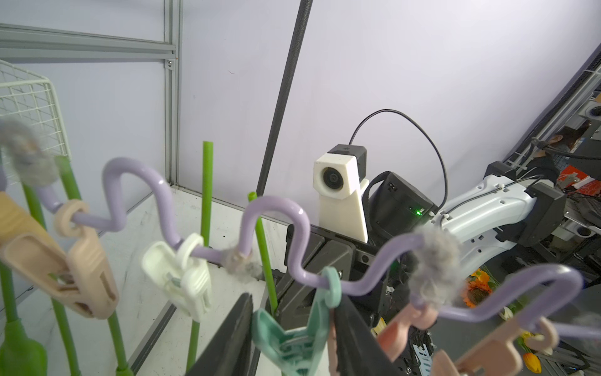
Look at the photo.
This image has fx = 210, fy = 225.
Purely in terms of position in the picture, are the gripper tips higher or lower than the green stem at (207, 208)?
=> lower
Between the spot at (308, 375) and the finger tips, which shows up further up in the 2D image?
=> the finger tips
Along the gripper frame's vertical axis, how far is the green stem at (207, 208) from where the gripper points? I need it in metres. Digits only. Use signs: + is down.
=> -0.028
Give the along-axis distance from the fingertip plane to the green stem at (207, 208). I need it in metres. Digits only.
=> 0.031
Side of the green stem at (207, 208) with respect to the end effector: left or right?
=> left
